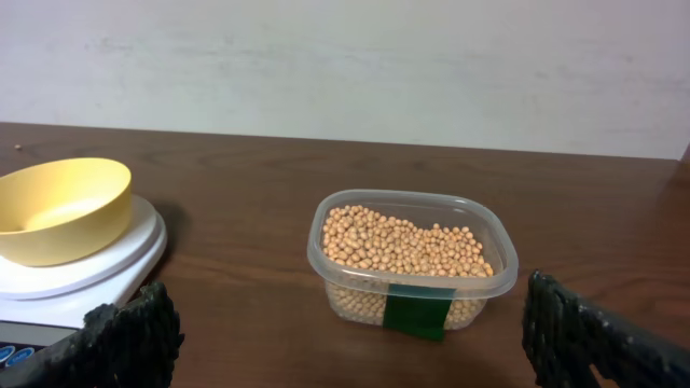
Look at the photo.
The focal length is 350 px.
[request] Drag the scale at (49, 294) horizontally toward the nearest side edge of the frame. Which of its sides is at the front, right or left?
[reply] Left
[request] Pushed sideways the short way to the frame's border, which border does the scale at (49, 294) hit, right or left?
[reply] Left
